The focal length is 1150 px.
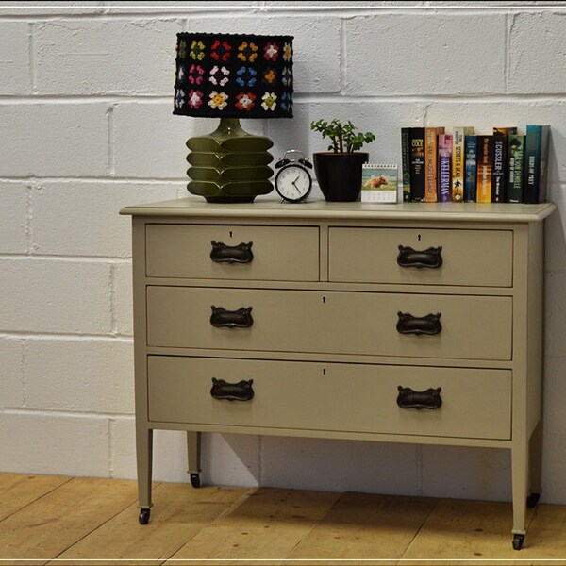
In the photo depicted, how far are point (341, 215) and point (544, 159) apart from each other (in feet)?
2.06

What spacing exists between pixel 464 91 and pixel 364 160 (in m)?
0.34

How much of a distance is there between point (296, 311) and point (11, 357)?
1094 millimetres

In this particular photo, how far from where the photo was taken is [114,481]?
11.2 ft

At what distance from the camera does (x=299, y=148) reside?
10.6 feet

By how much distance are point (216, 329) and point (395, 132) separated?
0.77 metres

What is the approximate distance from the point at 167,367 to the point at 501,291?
853mm

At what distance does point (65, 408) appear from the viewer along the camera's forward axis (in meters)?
3.45

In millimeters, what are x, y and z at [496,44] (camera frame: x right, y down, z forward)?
(568, -633, 3064)

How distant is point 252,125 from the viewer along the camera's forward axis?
325cm

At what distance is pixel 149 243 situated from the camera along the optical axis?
288 centimetres

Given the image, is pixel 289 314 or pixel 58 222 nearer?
pixel 289 314

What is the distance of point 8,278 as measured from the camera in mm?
3449

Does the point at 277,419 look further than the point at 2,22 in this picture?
No

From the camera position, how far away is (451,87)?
310 cm

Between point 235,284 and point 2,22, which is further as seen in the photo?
point 2,22

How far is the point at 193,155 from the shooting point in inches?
120

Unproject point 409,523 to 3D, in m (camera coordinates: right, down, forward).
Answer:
(0.33, 0.62, 2.99)

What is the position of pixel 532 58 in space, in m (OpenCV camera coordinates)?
(0.66, -0.59, 3.04)

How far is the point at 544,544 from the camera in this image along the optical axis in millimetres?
2814

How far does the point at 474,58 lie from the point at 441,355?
0.86 m
